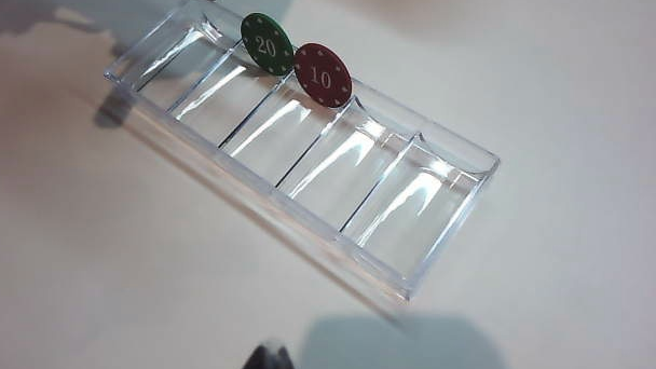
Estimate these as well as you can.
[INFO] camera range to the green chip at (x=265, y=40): 27.3 cm
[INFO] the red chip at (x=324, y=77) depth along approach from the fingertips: 18.2 cm
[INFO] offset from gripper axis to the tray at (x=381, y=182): right: 3.9 cm; down: 6.2 cm
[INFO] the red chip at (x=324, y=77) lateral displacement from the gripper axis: right: 0.9 cm
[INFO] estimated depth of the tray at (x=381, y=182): 25.3 cm
